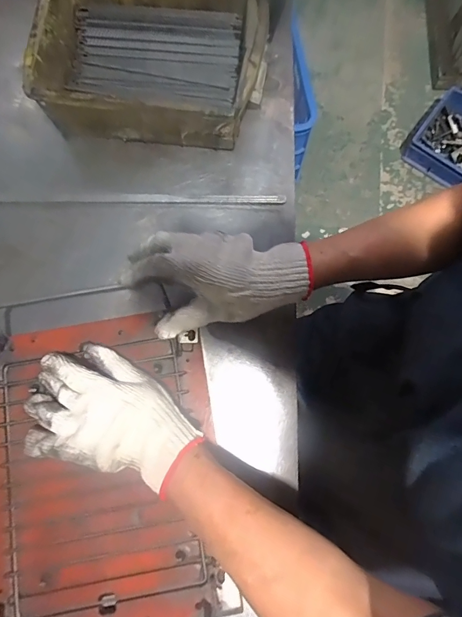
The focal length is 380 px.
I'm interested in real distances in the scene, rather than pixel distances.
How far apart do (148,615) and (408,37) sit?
160.1cm

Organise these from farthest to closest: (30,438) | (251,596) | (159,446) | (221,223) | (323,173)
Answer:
(323,173)
(221,223)
(30,438)
(159,446)
(251,596)

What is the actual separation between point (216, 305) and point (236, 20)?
0.368 meters

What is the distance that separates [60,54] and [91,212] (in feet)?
0.640

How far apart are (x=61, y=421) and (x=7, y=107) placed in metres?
0.406

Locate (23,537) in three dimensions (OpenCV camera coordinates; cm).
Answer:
(-20.5, 22.5, 38.5)

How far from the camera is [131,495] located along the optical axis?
0.390 m

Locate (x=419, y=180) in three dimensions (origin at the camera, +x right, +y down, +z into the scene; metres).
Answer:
(0.597, -0.406, 1.189)

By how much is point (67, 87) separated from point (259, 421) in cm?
46.4

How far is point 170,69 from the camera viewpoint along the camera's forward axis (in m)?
0.469

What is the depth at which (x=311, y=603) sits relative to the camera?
0.831 ft

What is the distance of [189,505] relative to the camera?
0.317 m

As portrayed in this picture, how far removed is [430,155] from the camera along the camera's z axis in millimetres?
1128

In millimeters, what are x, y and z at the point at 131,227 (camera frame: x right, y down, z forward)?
(-120, -98, 460)

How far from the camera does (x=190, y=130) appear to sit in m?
0.440

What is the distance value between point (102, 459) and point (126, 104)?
36.0 cm

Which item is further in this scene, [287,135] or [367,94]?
[367,94]

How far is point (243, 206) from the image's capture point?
0.458 meters

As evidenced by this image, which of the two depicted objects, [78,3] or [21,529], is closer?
[21,529]

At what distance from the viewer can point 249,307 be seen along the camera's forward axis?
1.150ft

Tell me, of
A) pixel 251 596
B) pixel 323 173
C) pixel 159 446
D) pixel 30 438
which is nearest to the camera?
pixel 251 596

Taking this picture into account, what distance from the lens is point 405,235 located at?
34.9cm

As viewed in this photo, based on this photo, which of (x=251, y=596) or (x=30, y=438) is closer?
(x=251, y=596)
